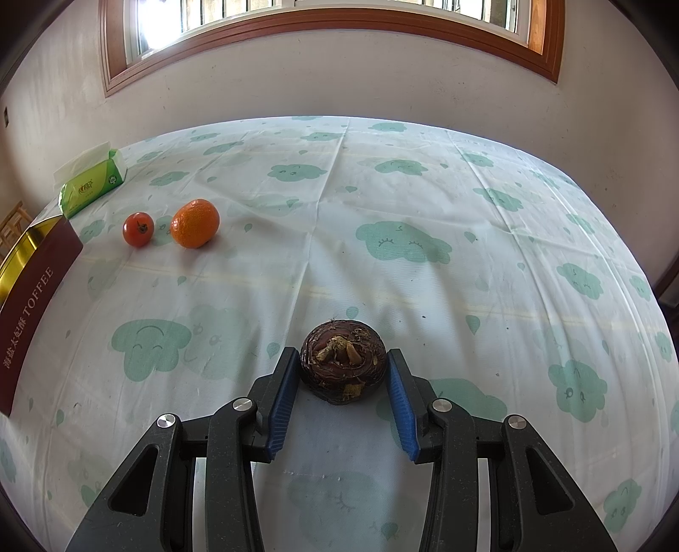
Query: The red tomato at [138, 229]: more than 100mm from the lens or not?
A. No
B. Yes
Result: B
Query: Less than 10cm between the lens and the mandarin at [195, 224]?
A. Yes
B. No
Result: B
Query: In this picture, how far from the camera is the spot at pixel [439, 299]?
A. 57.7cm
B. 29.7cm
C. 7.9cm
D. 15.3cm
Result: D
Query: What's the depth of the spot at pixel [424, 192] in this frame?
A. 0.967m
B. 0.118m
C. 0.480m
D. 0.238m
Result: D
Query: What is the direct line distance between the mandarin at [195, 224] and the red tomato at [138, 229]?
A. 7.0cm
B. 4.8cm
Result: A
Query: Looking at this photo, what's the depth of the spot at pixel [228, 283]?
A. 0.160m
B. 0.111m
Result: A
